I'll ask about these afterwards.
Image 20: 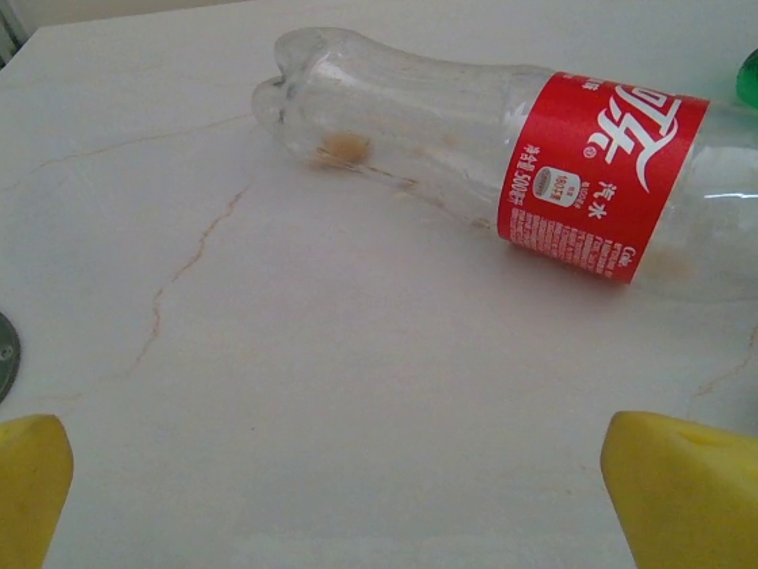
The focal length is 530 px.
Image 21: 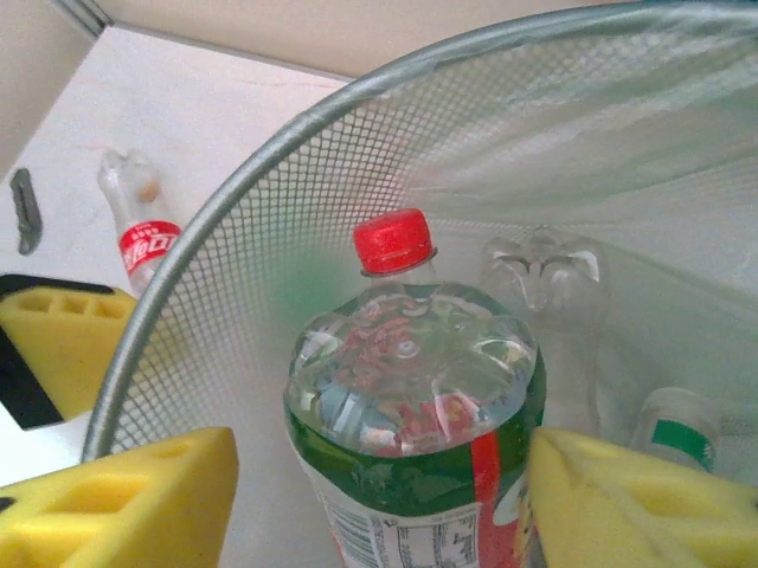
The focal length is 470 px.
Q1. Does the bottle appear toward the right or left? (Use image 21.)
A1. Left

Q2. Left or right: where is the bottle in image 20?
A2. Right

